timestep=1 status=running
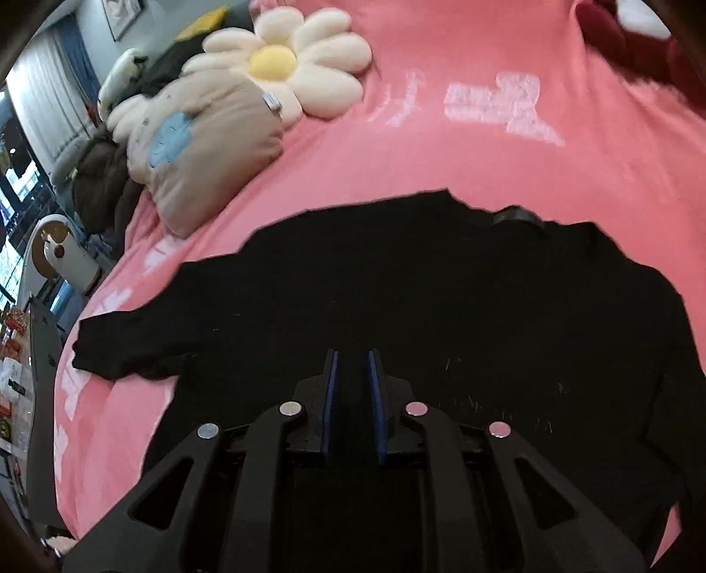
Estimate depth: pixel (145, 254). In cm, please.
Approximately 40.7 cm.
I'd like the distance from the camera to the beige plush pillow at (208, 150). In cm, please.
Approximately 31.8 cm.
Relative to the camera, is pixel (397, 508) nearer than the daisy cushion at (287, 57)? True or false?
True.
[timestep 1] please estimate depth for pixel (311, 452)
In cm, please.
Approximately 6.3 cm.
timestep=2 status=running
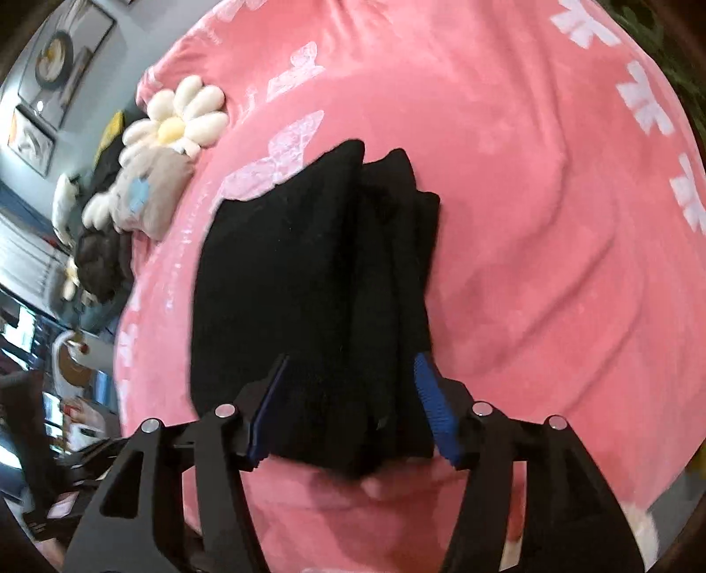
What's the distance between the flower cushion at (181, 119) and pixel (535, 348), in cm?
Approximately 126.2 cm.
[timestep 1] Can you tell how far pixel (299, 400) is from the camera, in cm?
Approximately 8.6 cm.
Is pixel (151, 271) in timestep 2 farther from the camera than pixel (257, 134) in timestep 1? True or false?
True.
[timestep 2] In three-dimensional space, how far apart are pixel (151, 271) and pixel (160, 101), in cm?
Approximately 83.0 cm.
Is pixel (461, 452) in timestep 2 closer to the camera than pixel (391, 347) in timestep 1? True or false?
True.
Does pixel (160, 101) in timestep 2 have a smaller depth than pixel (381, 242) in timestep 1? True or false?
False.
